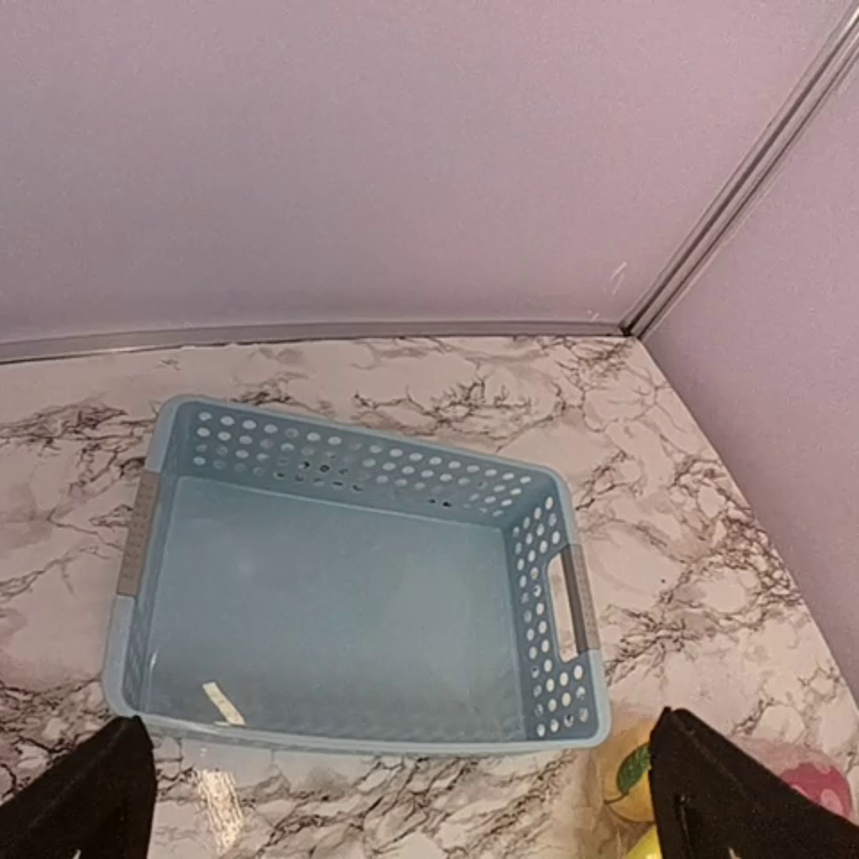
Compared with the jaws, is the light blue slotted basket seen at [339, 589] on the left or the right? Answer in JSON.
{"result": "left"}
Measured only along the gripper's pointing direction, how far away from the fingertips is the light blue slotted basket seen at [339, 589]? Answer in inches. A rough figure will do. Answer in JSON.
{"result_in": 11}
